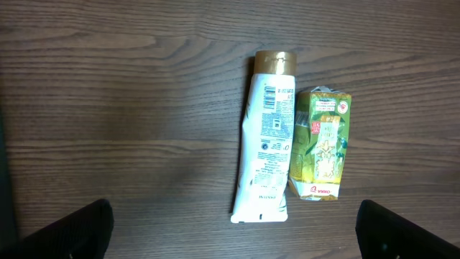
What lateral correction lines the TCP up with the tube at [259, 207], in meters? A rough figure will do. right by 0.04 m
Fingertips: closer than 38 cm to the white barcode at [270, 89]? yes
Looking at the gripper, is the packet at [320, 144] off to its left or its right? right
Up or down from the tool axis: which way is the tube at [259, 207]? down
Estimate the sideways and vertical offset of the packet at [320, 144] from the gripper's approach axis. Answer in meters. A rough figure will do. right by 0.10 m, then down by 0.06 m
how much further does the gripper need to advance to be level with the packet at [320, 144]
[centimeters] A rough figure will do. 16 cm
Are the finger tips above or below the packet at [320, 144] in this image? below
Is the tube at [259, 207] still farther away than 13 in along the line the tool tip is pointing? no
